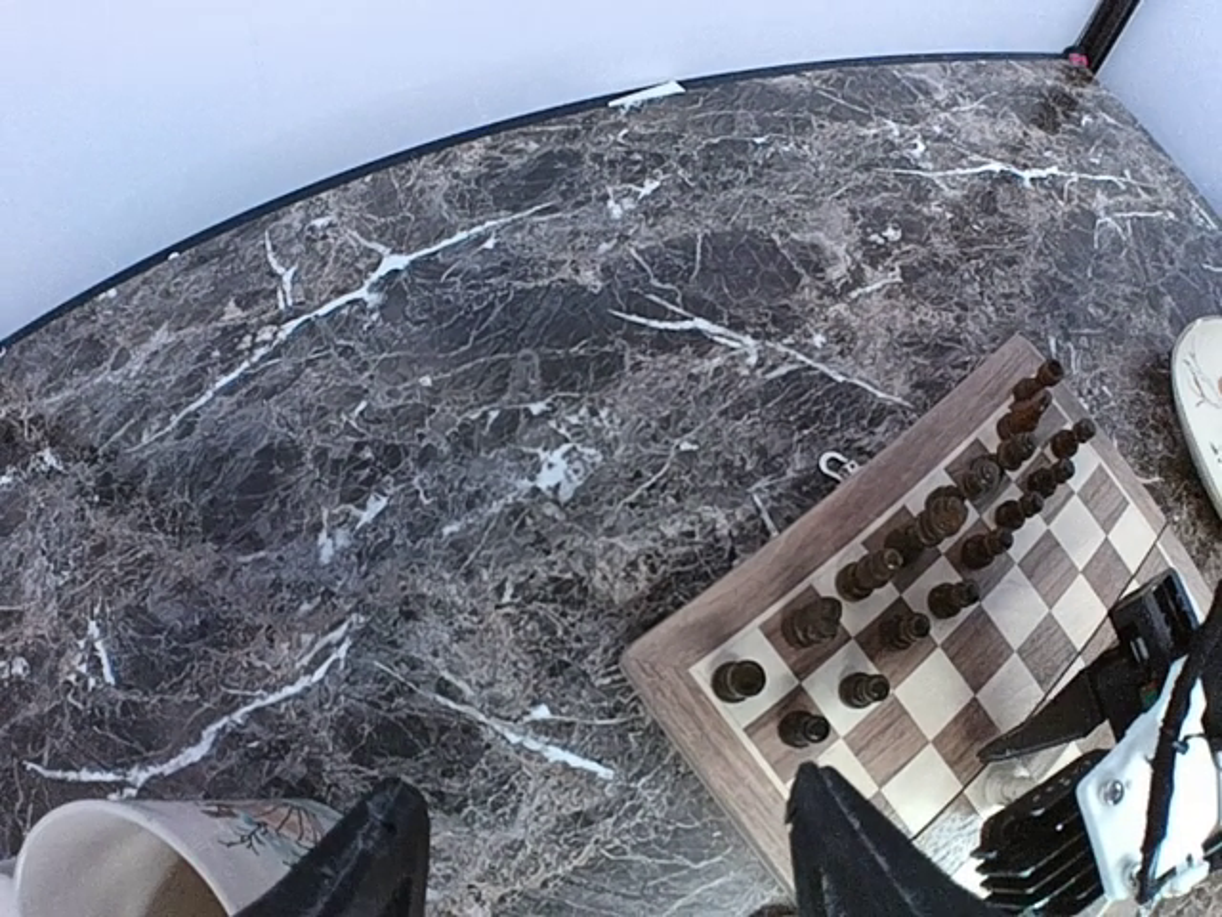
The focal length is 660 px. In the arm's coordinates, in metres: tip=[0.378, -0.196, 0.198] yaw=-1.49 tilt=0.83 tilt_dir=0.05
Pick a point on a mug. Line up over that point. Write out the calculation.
Mug: at (100, 858)
Where the gripper would land: (592, 761)
Error right in the picture ≈ -0.146 m
Error up in the picture ≈ -0.041 m
Picture right, in the arm's axes = (cos(yaw), sin(yaw)) = (cos(-1.49), sin(-1.49)) = (0.081, -0.997)
Picture up, in the arm's axes = (-sin(yaw), cos(yaw)) = (0.997, 0.081)
Move = error right × picture right + error up × picture up = -0.146 × (0.081, -0.997) + (-0.041) × (0.997, 0.081) = (-0.053, 0.142) m
New position = tip + move = (0.378, -0.196) + (-0.053, 0.142) = (0.325, -0.054) m
Distance to move = √((-0.053)² + 0.142²) = 0.152 m
Lined up already (within 0.02 m)? 0.152 ≥ 0.02, so no
